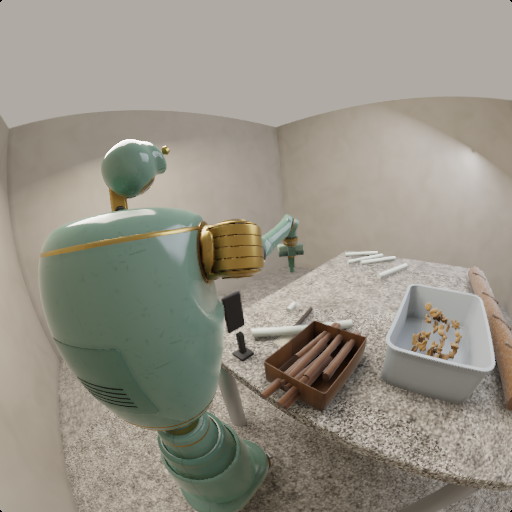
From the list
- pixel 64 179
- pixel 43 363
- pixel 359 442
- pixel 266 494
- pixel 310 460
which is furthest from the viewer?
pixel 64 179

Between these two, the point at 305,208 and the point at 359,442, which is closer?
the point at 359,442

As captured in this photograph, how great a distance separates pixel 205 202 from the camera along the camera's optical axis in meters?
2.744

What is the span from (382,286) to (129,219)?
129.1 centimetres

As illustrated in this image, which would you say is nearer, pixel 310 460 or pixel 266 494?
pixel 266 494

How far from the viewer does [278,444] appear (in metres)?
0.940

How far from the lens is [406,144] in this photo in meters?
2.057

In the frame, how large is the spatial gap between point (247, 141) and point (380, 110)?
2043 millimetres

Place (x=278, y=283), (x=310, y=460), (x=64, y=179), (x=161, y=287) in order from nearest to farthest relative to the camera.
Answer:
(x=161, y=287), (x=310, y=460), (x=64, y=179), (x=278, y=283)

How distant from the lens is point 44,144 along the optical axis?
1235 mm

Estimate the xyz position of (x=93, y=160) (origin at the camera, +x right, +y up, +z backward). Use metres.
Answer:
(-1.708, 1.004, -1.681)

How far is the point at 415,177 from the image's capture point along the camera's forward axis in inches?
83.34

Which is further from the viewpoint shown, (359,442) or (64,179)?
(64,179)

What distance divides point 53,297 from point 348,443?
2.245ft

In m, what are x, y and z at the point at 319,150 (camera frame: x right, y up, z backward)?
(0.988, 1.641, -3.012)

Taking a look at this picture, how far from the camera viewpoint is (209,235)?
370 mm

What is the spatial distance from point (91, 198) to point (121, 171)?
2.097 meters

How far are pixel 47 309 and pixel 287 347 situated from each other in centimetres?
66.4

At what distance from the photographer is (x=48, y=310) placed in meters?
0.229

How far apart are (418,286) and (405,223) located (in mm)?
2156

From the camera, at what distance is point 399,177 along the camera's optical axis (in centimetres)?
227.8

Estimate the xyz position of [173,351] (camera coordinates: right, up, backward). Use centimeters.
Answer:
(-12.2, -14.1, -28.5)

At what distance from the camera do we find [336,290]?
118.1 centimetres
